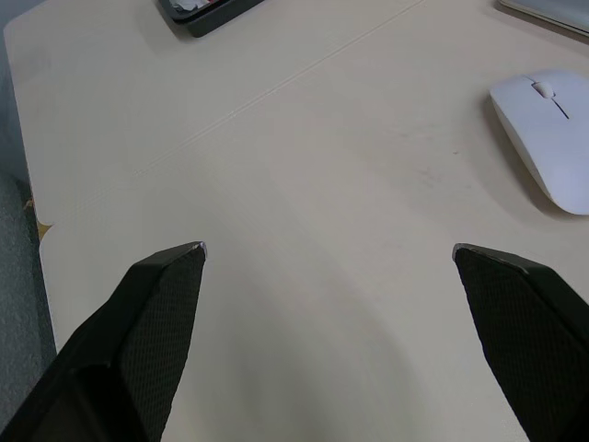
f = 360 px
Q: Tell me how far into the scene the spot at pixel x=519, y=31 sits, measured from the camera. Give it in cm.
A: About 28.5 centimetres.
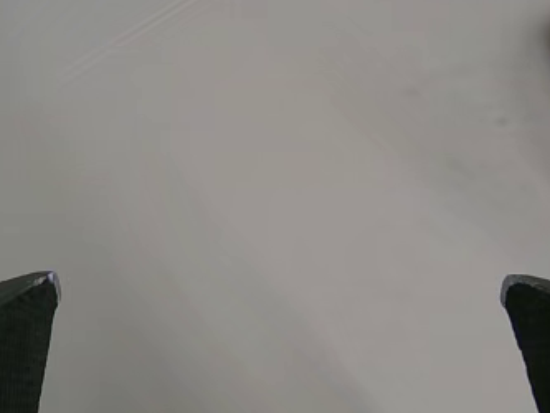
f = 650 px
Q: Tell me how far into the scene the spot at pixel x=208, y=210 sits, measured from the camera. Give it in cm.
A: About 26.4 centimetres.
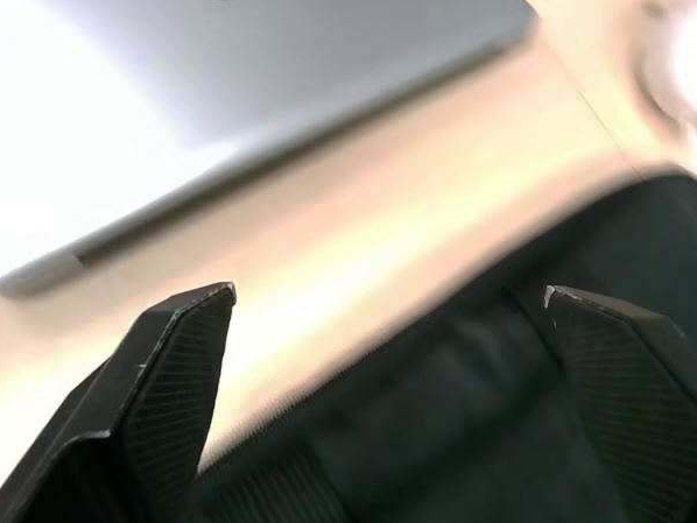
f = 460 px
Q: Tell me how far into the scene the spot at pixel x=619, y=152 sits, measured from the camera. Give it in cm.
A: About 26.2 centimetres.
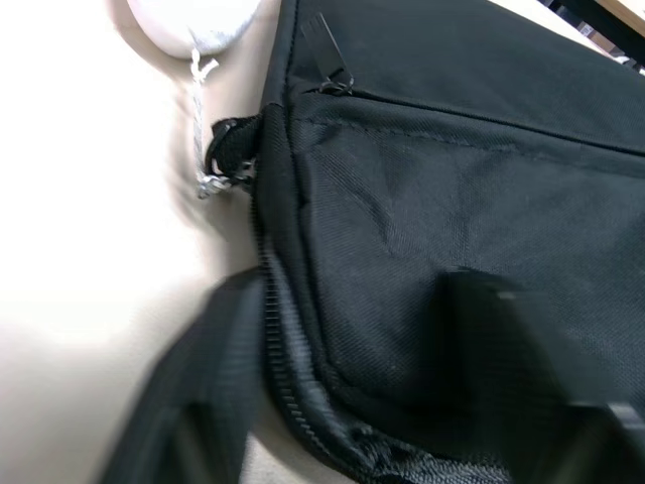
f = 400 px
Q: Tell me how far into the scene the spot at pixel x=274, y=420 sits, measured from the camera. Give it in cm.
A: About 8.3 centimetres.
